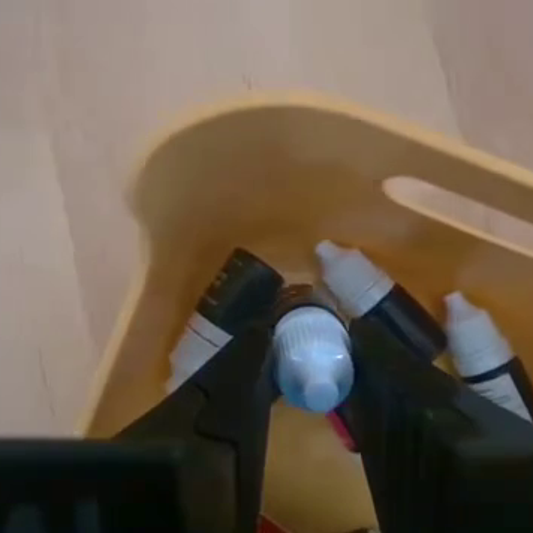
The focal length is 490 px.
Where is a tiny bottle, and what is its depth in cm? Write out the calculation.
Location: (373, 298)
Edges: (316, 251), (439, 354)
Span in pixels = sqrt((439 - 316)**2 + (354 - 251)**2) = 160 px
Real span ~ 5.0 cm
Depth = focal length * real span / span in pixels = 490 * 5.0 / 160 = 15.3 cm
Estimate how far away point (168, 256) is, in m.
0.122
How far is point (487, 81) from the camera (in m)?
0.178
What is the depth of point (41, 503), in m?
0.035
